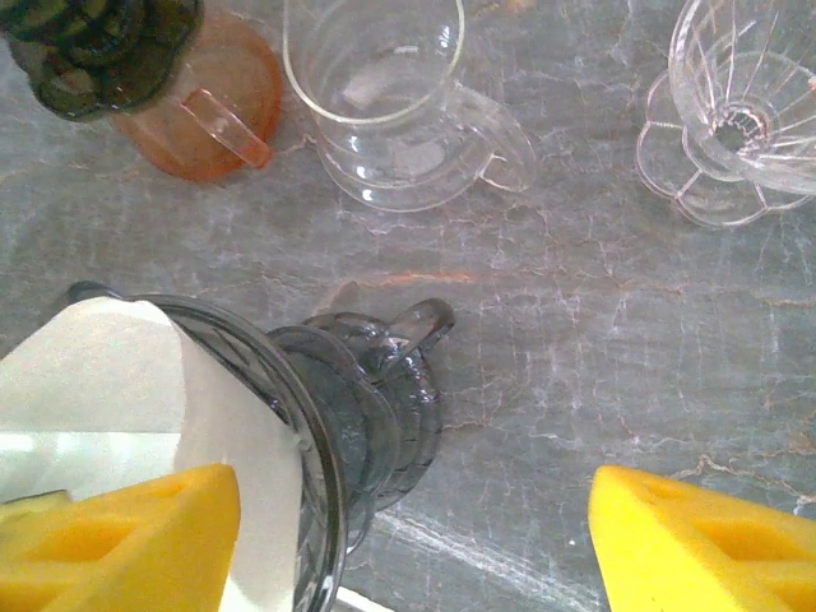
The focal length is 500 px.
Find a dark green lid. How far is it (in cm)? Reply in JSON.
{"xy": [91, 46], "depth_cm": 22.3}
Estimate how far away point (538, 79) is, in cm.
28.7
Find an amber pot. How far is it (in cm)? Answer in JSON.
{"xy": [209, 107], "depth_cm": 24.4}
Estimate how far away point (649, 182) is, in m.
0.267
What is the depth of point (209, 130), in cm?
24.2
